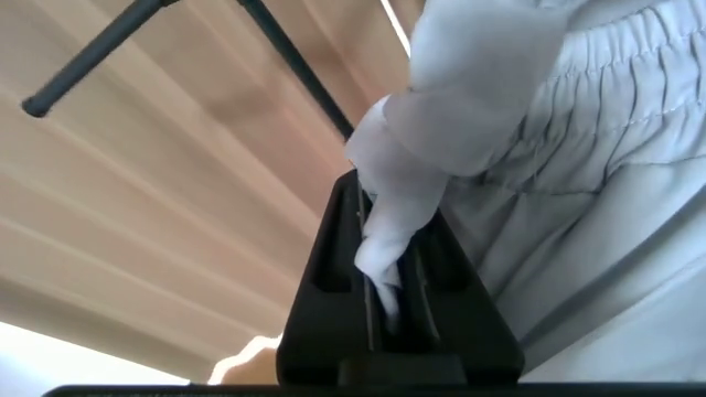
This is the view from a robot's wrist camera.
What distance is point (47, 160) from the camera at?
27.9 in.
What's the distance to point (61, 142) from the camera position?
26.8 in.
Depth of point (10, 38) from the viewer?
21.5 in.
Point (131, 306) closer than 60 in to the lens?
Yes.
